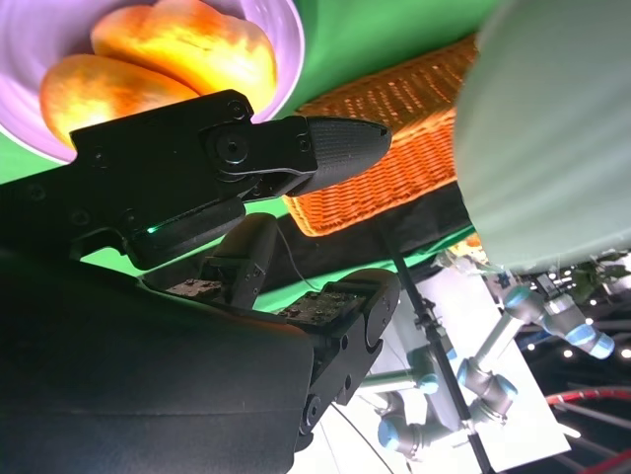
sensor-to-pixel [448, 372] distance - 849 millimetres
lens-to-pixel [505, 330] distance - 1511 millimetres
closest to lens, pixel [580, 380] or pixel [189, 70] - pixel [189, 70]
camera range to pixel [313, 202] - 468 millimetres
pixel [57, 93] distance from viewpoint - 199 millimetres
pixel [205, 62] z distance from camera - 215 millimetres
